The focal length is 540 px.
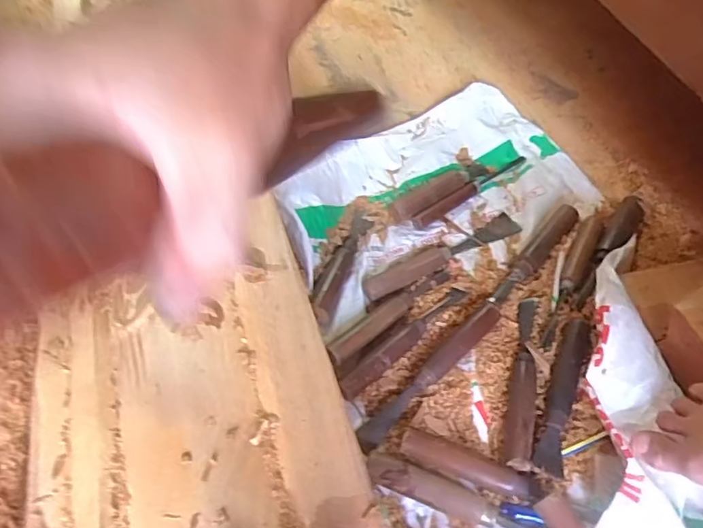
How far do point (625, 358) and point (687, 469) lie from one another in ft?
0.394

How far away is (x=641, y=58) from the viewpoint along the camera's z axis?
0.980 metres

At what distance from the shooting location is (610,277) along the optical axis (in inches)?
22.78

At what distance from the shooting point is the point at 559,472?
514 mm

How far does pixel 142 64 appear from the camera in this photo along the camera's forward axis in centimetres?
14.3

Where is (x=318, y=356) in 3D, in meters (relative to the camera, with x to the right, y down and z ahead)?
(-0.029, 0.081, 0.471)

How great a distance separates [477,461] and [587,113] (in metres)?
0.627

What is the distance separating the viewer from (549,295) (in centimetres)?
65.6

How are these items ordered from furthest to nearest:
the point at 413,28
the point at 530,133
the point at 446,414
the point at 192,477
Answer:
1. the point at 413,28
2. the point at 530,133
3. the point at 446,414
4. the point at 192,477

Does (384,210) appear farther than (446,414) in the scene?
Yes

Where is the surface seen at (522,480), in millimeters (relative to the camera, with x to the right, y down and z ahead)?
(164, 208, 516)

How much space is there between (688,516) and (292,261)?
0.424m

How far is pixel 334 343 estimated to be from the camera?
24.33 inches

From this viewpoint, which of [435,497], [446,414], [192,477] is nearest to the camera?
[192,477]

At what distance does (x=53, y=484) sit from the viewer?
0.416 metres

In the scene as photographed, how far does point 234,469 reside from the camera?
389mm

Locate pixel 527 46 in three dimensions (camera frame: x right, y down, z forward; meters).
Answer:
(0.334, -0.412, 1.019)

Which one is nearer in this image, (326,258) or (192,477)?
(192,477)

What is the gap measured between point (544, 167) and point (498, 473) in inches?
18.57

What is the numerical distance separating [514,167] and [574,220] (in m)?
0.147

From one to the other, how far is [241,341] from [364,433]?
0.186 metres

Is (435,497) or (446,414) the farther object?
(446,414)

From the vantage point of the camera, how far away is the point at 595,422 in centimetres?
55.1
